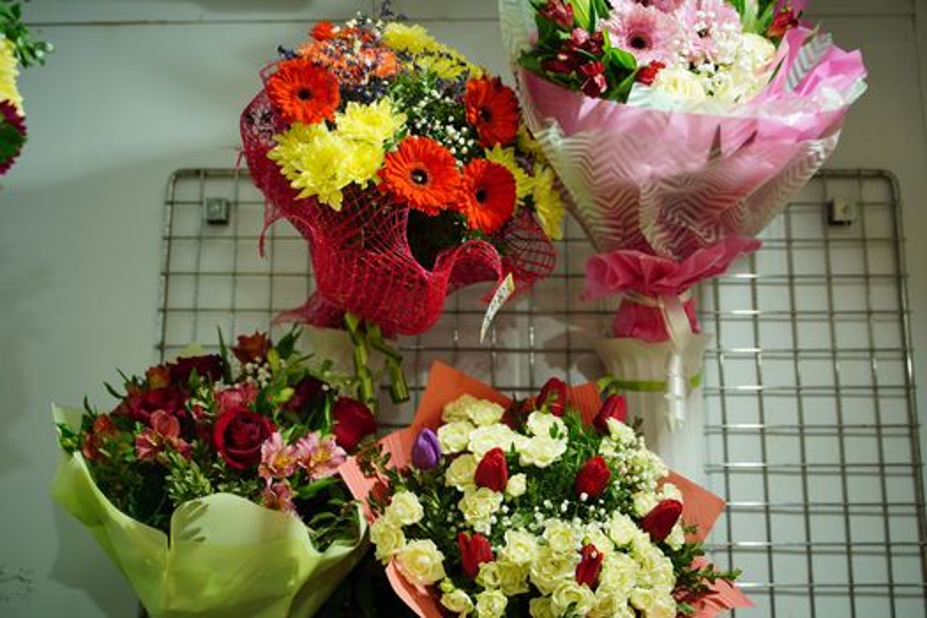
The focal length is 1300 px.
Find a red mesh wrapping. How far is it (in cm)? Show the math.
Pixel: (378, 248)
Endpoints: (251, 177), (530, 283)
Size in the image = sqrt((530 - 251)^2 + (283 - 177)^2) = 298 px
Actual size: about 33.2 cm
Distance from the camera = focal length * actual size / size in the image = 1300 * 33.2 / 298 = 144.8 cm
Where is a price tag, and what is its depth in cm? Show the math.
Pixel: (497, 302)
Endpoints: (481, 341), (511, 274)
Size in the image = sqrt((511 - 481)^2 + (341 - 274)^2) = 73 px
Actual size: about 8.2 cm
Distance from the camera = focal length * actual size / size in the image = 1300 * 8.2 / 73 = 146.0 cm
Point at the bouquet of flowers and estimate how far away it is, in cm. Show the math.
Pixel: (398, 173)
Endpoints: (281, 50), (514, 283)
Size in the image = sqrt((514 - 281)^2 + (283 - 50)^2) = 330 px
Actual size: about 36.6 cm
Distance from the camera = focal length * actual size / size in the image = 1300 * 36.6 / 330 = 144.2 cm
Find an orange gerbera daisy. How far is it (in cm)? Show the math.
Pixel: (422, 175)
Endpoints: (389, 152), (454, 198)
Size in the image = sqrt((454 - 389)^2 + (198 - 152)^2) = 80 px
Actual size: about 8.6 cm
Distance from the camera = focal length * actual size / size in the image = 1300 * 8.6 / 80 = 139.8 cm
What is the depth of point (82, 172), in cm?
175.2
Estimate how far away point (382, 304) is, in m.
1.456
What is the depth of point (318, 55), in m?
1.445
